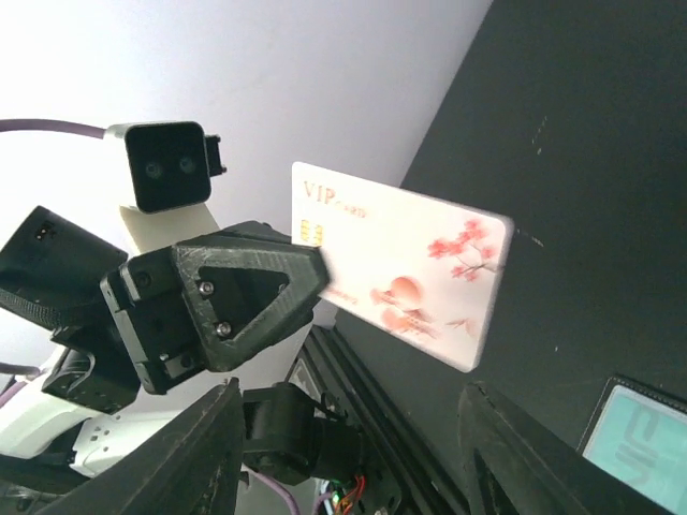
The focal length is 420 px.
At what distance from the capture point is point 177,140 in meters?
0.210

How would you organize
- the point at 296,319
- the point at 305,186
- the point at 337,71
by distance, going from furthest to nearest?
the point at 337,71 → the point at 296,319 → the point at 305,186

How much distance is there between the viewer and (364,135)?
725 millimetres

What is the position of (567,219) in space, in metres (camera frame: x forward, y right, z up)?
(0.368, 0.201, 0.035)

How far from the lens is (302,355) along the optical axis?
2.503 feet

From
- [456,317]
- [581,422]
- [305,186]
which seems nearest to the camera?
[456,317]

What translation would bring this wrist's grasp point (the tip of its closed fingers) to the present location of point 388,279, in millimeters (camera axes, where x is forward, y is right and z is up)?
(50, 14, 26)

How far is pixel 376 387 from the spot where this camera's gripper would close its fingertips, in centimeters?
45.2

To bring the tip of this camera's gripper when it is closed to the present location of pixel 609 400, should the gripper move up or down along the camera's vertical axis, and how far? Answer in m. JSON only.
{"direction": "down", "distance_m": 0.060}

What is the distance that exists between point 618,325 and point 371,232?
0.244m

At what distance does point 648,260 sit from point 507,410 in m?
0.284

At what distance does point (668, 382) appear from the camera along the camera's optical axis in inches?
9.96

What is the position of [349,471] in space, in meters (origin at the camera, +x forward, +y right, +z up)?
(0.069, 0.002, -0.035)

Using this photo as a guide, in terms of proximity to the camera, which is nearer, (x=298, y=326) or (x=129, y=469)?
(x=129, y=469)

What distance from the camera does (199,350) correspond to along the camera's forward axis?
212 millimetres

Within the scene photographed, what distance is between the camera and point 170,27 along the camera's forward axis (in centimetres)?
60.7

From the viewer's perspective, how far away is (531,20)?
1.775 ft

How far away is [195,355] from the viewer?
0.213 metres

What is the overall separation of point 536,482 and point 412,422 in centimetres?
40.8

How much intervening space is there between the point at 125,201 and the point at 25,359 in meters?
0.595

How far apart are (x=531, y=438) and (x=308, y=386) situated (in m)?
0.646

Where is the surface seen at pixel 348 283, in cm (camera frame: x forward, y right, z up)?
(15.9, 0.3, -0.9)

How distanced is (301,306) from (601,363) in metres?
0.239

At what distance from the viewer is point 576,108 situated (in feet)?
1.342

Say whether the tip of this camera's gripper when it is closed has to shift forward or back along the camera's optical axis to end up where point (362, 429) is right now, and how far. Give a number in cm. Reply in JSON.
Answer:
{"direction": "back", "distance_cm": 2.8}

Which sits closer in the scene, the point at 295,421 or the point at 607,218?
the point at 607,218

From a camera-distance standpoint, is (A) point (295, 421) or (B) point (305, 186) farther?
(A) point (295, 421)
